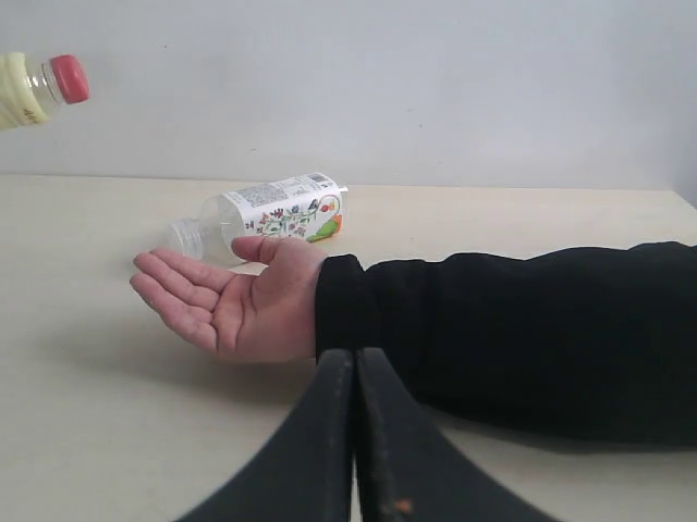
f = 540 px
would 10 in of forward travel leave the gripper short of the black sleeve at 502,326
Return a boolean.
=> false
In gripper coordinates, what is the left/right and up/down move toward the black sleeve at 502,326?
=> right 8.5 cm, down 7.5 cm
